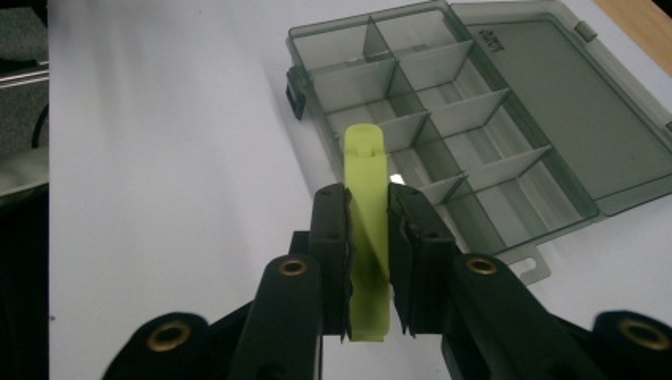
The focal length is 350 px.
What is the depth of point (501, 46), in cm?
29.5
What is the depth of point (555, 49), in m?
0.30
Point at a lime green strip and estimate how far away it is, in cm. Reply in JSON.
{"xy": [365, 148], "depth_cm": 9.6}
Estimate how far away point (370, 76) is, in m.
0.24
